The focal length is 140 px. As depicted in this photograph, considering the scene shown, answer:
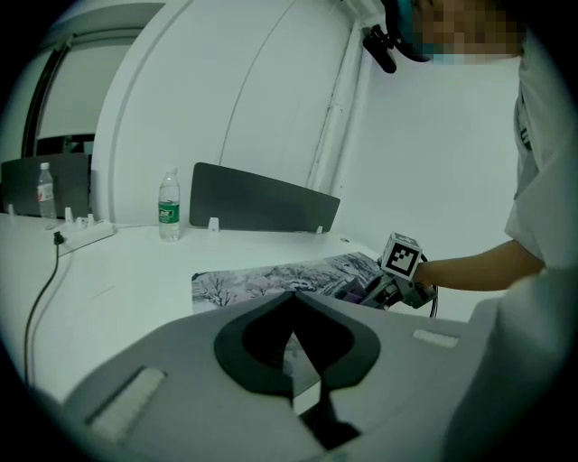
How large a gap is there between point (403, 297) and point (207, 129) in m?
0.83

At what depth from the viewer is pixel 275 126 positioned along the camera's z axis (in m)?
0.58

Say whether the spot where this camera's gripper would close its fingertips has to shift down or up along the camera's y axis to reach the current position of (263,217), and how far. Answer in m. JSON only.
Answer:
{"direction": "up", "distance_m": 0.096}

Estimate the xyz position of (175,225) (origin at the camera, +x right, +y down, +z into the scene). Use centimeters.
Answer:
(-35.3, -0.6, 34.4)

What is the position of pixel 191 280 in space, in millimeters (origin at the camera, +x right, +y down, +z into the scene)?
(-223, 120, 256)

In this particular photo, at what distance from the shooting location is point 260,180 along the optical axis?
1.749 feet

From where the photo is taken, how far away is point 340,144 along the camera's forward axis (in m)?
0.86

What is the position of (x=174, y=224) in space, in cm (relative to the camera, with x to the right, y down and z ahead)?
(-35.3, -0.9, 34.0)

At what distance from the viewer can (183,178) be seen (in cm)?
46.0

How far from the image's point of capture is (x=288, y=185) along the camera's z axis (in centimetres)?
60.8

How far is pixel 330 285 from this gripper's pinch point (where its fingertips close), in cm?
32.1

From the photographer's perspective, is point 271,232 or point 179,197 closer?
point 179,197

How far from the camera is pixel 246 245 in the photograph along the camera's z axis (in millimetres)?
479

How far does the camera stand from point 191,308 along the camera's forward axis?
19.5 centimetres

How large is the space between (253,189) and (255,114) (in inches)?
14.55

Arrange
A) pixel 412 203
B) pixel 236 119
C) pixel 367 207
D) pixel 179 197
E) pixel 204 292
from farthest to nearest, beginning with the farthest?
pixel 367 207 > pixel 412 203 > pixel 236 119 > pixel 179 197 > pixel 204 292

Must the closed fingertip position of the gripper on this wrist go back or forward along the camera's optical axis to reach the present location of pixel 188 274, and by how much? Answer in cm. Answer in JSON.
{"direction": "forward", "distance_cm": 15.5}

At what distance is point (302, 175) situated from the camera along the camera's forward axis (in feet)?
2.59

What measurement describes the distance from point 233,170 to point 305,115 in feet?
1.79

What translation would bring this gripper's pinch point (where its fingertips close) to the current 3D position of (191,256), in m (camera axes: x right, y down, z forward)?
(-0.287, 0.029, 0.216)

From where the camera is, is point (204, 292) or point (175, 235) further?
point (175, 235)

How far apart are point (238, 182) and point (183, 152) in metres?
0.27

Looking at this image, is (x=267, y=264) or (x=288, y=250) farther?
(x=288, y=250)

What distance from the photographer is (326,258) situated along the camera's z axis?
1.842ft

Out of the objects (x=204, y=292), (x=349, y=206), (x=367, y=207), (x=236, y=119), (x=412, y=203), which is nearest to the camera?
(x=204, y=292)

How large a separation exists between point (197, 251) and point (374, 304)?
484 millimetres

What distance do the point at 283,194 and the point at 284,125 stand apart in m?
0.37
